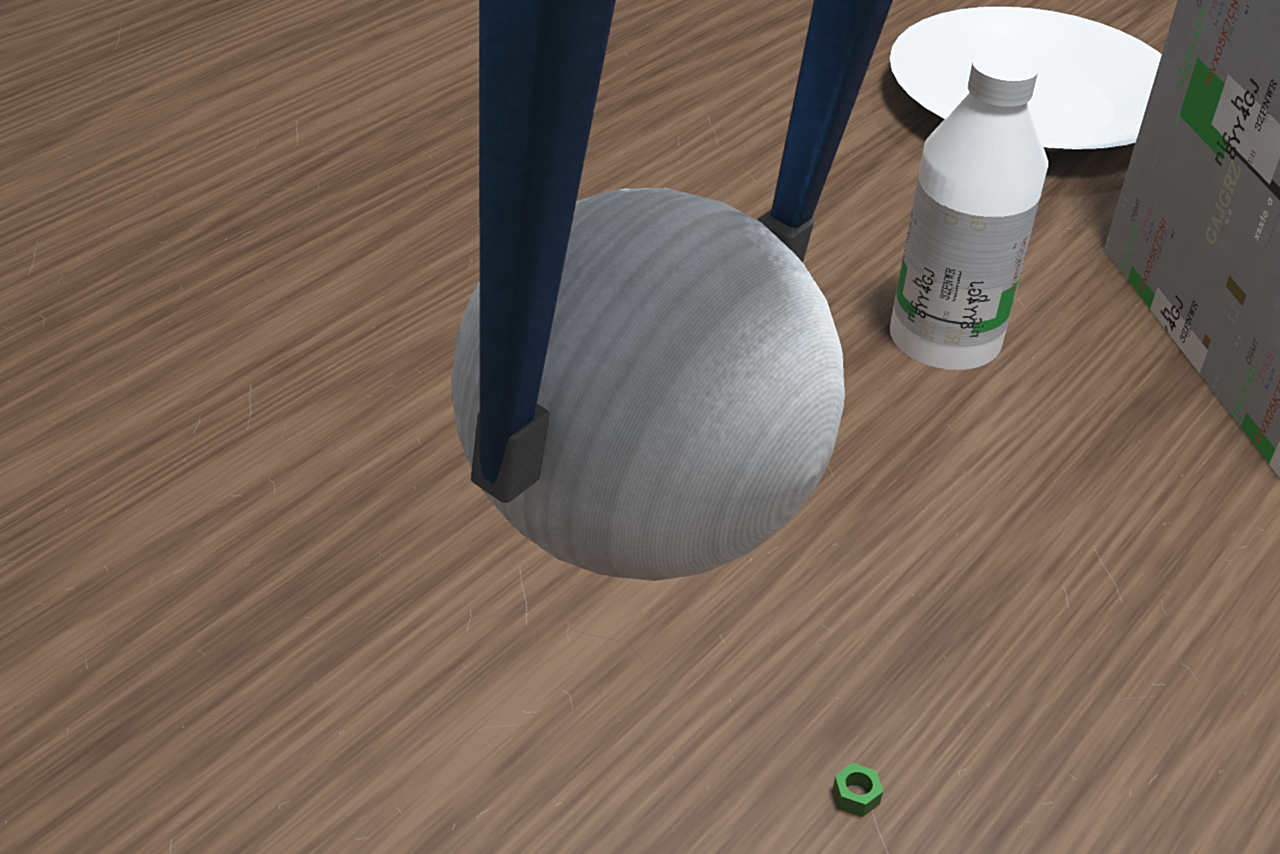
<question>Tell me how far into the scene the ball seen at <672, 389> sits, measured from the camera.</question>
<answer>It's 0.221 m away.</answer>
<question>Depth of the nut seen at <861, 780> from the viewer?</question>
<answer>Roughly 0.559 m.</answer>
<question>Depth check: is the plate seen at <1069, 55> in front of the bottle seen at <971, 219> from the camera's point of view? Yes or no?</question>
<answer>No.</answer>
<question>The spot at <198, 666> is how far from the camera?</question>
<answer>Maybe 0.593 m.</answer>
<question>Now determine: the spot at <1131, 78> or the spot at <1018, 124>, which is farther from the camera?</question>
<answer>The farther one is the spot at <1131, 78>.</answer>
